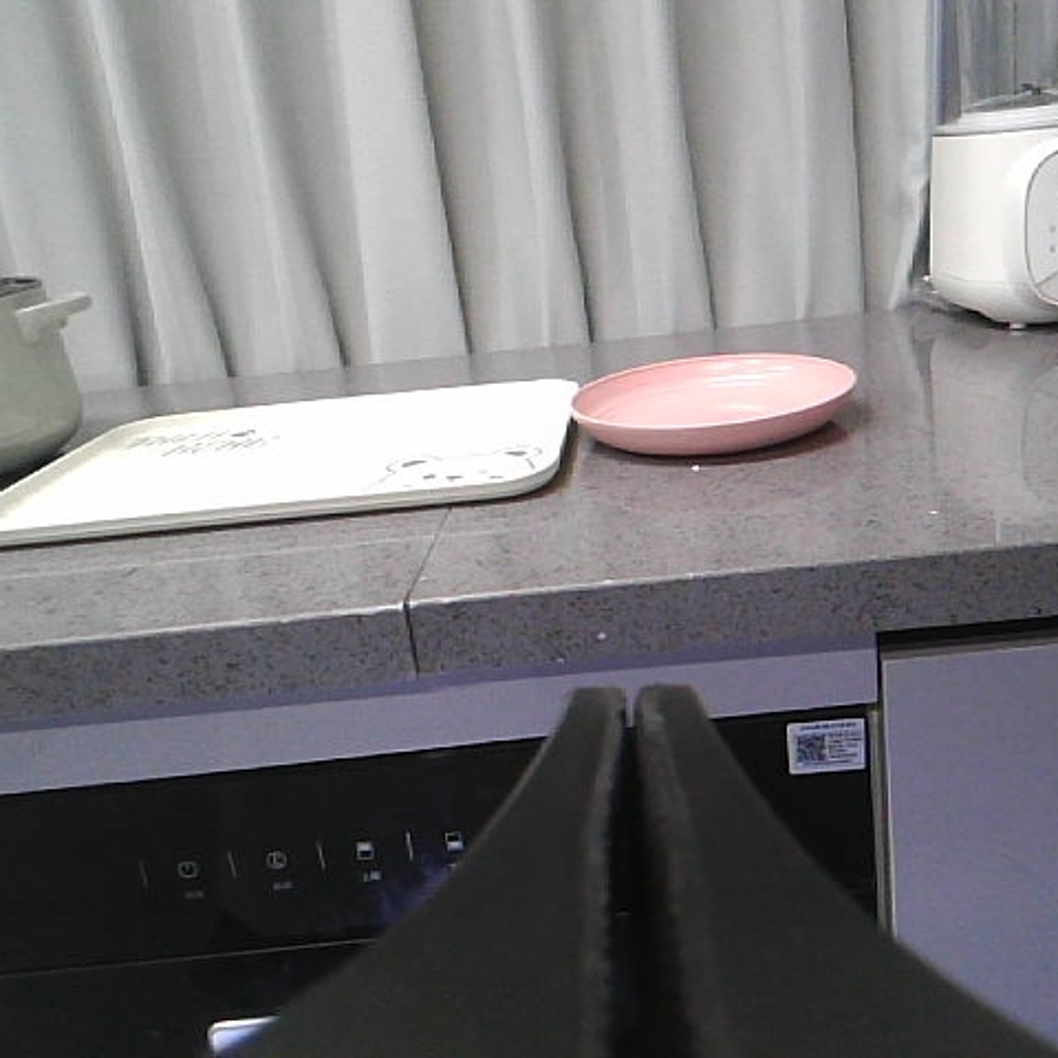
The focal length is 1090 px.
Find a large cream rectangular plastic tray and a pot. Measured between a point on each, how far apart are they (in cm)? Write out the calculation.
Large cream rectangular plastic tray: at (303, 446), depth ≈ 81.4 cm
Pot: at (3, 391), depth ≈ 78.6 cm
Gap in the image plane ≈ 20.8 cm
Depth gap = 81.4 - 78.6 = 2.8 cm
Straight-line distance = √(gap in the image plane² + depth gap²) = √(20.8² + 2.8²) = 21.0 cm
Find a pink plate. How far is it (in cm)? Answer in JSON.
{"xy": [728, 402], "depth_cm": 79.5}
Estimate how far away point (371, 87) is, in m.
1.050
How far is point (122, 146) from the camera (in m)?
1.066
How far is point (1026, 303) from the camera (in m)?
0.926
